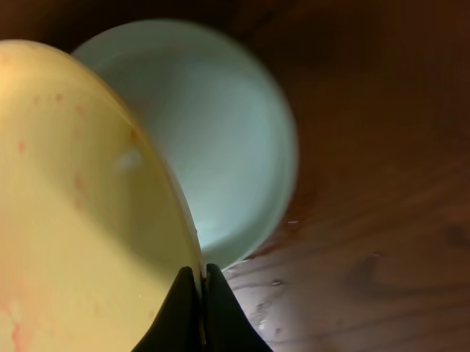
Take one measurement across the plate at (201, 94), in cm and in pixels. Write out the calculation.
Physical size: about 17.0 cm
Edge pixels: (143, 21), (275, 226)
Size in pixels = sqrt((275 - 143)^2 + (226 - 21)^2) = 244 px
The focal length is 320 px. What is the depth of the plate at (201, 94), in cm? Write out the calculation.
Distance = focal length * physical size / size in pixels = 320 * 17.0 / 244 = 22.3 cm
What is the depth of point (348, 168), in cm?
23.6
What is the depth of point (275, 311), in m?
0.255
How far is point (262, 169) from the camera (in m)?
0.233
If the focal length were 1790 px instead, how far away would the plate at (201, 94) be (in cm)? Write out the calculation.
Distance = focal length * physical size / size in pixels = 1790 * 17.0 / 244 = 124.7 cm
